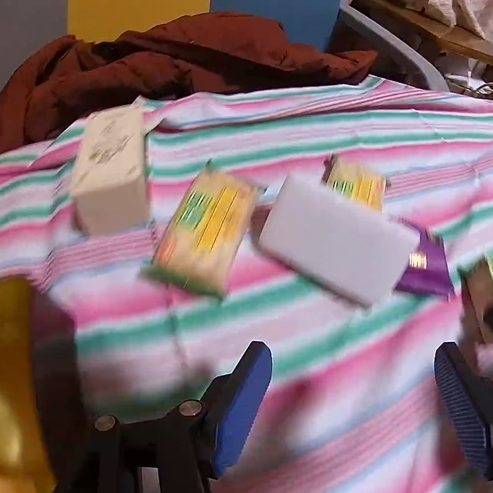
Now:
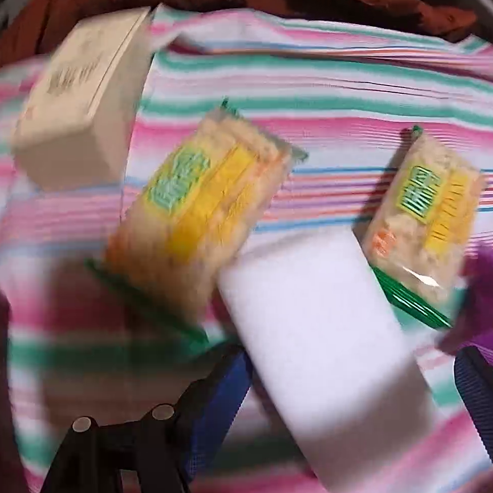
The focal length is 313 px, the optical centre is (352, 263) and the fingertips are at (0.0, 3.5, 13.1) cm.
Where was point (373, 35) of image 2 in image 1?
[293, 95]
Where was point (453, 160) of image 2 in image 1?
[361, 172]
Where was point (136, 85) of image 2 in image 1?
[144, 157]
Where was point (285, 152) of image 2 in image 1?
[253, 188]
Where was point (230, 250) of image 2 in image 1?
[234, 247]
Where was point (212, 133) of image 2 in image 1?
[207, 181]
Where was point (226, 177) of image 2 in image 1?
[223, 205]
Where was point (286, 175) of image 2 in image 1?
[255, 201]
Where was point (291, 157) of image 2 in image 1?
[257, 190]
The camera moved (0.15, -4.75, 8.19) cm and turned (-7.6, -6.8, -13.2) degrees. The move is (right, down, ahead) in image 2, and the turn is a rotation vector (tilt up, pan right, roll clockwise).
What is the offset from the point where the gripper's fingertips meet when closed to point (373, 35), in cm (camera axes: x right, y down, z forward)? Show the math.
Match in image 1: (293, 95)
Lens distortion: too large to triangulate
Depth by eye ≈ 21.7 cm
Right of the camera ≈ 1.8 cm
Down from the camera ≈ -19.6 cm
Offset = (right, down, depth) - fingertips = (1.8, -19.6, 21.7) - (0.0, 3.5, 13.1) = (1.8, -23.1, 8.6) cm
Between the fingers? no
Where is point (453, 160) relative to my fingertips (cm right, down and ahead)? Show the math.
Match in image 1: (361, 172)
Lens distortion: too large to triangulate
Depth by eye ≈ 16.9 cm
Right of the camera ≈ 5.9 cm
Down from the camera ≈ -6.0 cm
Offset = (right, down, depth) - fingertips = (5.9, -6.0, 16.9) - (0.0, 3.5, 13.1) = (5.9, -9.5, 3.8) cm
Between the fingers? no
